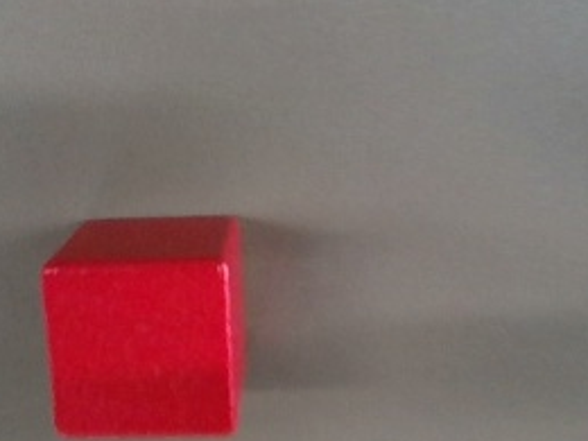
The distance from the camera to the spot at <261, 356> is 27.9 centimetres.
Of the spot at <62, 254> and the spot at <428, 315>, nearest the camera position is the spot at <62, 254>.
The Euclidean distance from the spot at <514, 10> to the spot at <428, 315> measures 9.5 centimetres.
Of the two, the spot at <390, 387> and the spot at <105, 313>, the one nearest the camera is the spot at <105, 313>.
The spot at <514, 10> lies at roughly 25.3 centimetres from the camera.
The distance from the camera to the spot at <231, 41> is 25.3 centimetres.
